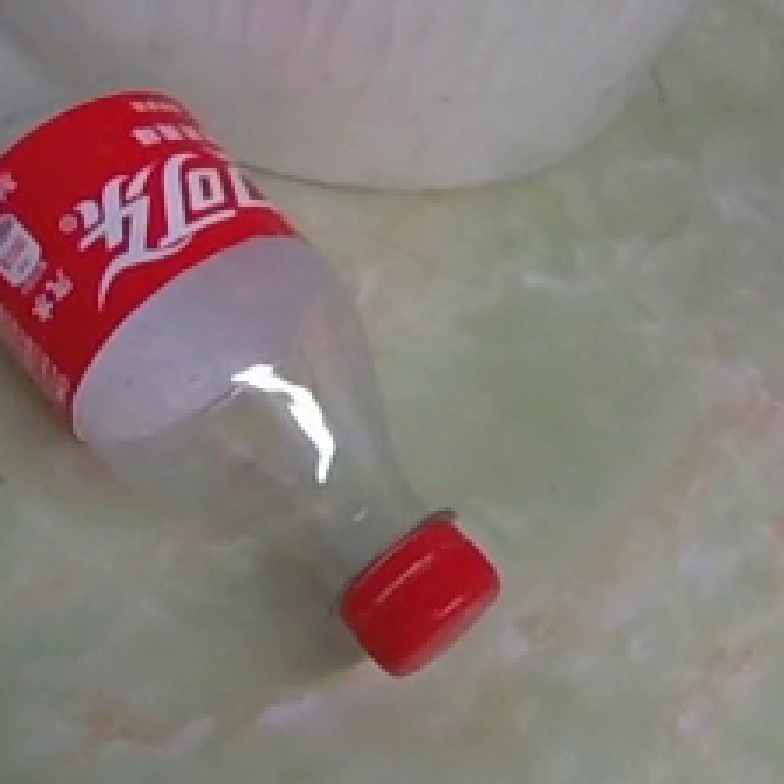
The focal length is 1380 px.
Which direction, left or right in the image, do you nudge the red cap @ (435, 579) to move it farther from the bottle @ (155, 292)? right
To approach the bottle @ (155, 292) from the side facing the red cap @ (435, 579), do I come in from the left or right, in the camera view? right
